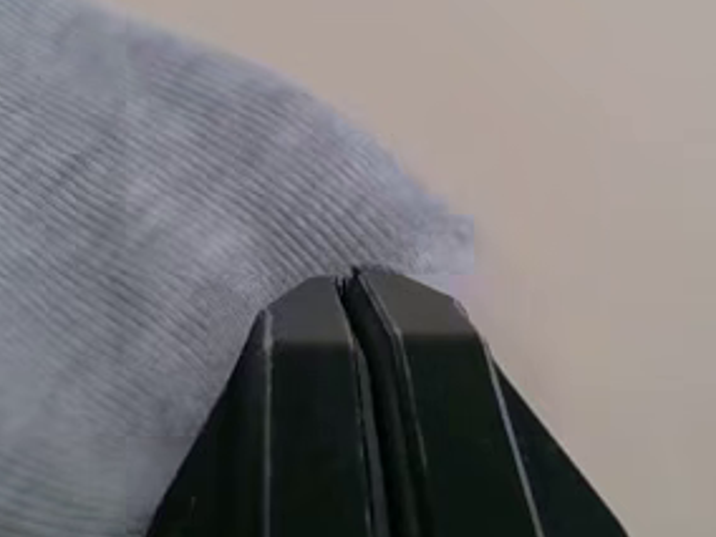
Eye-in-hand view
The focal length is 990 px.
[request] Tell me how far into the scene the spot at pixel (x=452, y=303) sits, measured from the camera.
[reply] Around 3.2 inches.
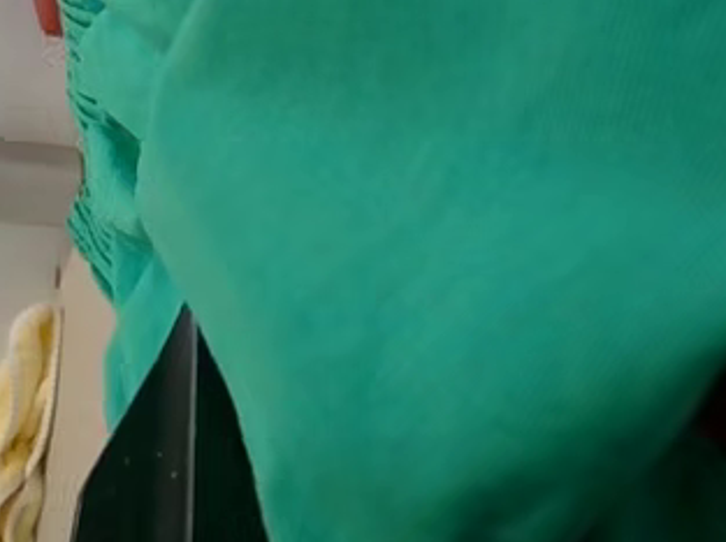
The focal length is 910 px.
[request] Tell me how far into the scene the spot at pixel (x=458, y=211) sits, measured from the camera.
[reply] Around 2.3 inches.
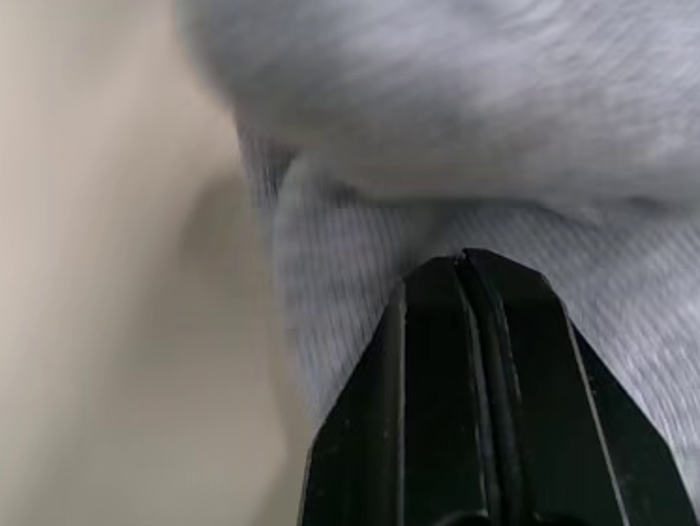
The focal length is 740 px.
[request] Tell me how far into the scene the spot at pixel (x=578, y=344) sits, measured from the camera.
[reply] Around 2.7 inches.
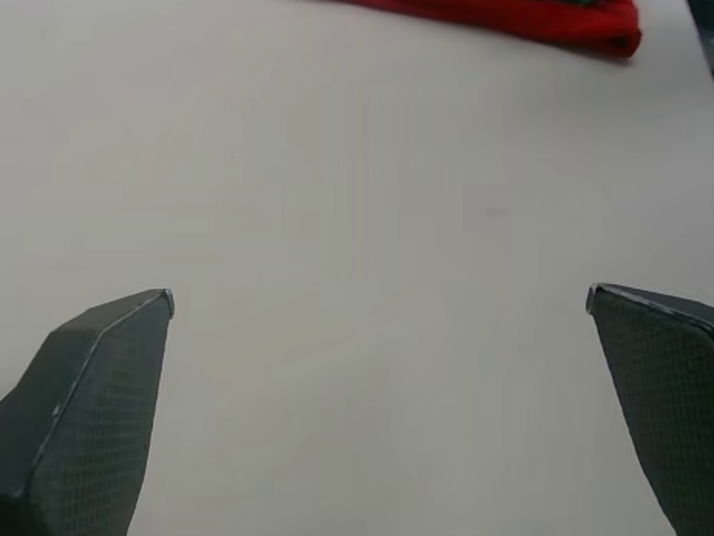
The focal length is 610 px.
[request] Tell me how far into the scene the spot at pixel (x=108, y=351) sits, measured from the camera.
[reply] Around 2.8 inches.
